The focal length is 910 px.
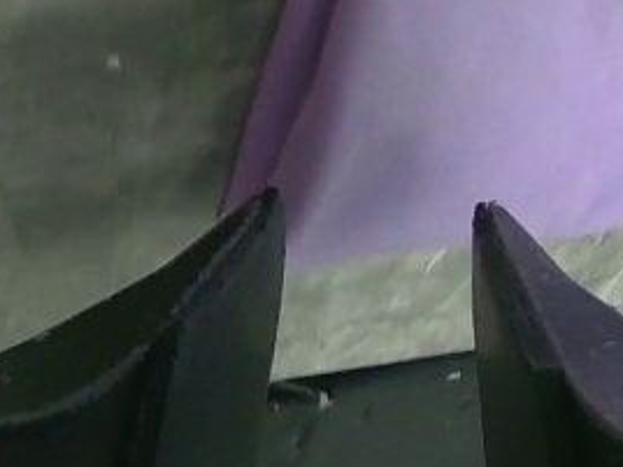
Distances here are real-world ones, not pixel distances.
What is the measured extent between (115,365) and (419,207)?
11.7 centimetres

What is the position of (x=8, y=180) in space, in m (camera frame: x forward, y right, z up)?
(0.156, -0.050, 0.009)

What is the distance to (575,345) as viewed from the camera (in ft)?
0.286

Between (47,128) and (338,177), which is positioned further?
(338,177)

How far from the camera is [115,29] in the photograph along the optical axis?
0.146m

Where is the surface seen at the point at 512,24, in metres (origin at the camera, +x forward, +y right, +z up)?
(0.171, 0.039, 0.041)

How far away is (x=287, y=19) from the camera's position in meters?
0.156

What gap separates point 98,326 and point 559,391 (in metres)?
0.046

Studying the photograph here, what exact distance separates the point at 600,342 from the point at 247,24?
0.091m

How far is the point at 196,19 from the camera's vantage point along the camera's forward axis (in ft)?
0.496

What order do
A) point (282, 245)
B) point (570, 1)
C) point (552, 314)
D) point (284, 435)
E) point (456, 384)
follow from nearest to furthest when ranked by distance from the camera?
point (552, 314) → point (282, 245) → point (570, 1) → point (284, 435) → point (456, 384)

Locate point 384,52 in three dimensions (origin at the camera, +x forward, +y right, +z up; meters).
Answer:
(0.163, 0.013, 0.033)

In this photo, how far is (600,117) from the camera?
19.8 centimetres

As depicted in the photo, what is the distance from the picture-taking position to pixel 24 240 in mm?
165

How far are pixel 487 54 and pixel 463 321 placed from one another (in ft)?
0.289

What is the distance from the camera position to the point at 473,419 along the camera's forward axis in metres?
0.266

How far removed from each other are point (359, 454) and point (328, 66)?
124 millimetres

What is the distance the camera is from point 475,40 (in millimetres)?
170

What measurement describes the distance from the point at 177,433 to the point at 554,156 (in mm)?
135

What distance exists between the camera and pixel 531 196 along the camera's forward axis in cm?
20.3

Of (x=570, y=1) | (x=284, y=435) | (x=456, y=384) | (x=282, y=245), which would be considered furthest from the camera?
(x=456, y=384)

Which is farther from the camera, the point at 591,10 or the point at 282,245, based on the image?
the point at 591,10

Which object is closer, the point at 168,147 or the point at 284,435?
the point at 168,147
